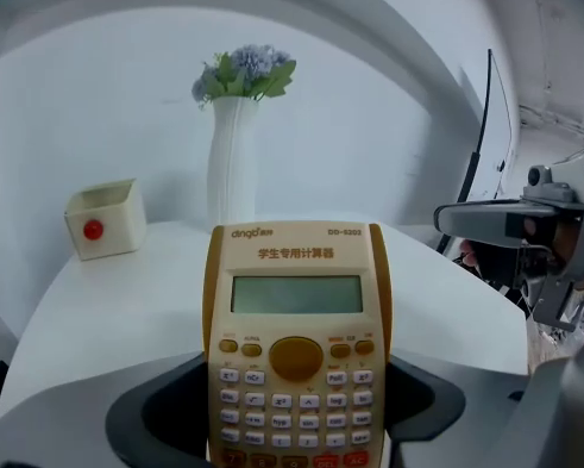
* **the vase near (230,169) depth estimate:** 29.1 centimetres
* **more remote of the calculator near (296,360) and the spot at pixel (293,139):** the spot at pixel (293,139)
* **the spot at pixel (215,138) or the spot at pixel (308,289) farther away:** the spot at pixel (215,138)
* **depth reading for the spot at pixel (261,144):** 50.7 centimetres
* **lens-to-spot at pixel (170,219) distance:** 46.3 centimetres
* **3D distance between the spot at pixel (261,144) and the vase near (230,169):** 26.6 centimetres
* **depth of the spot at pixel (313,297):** 7.0 centimetres
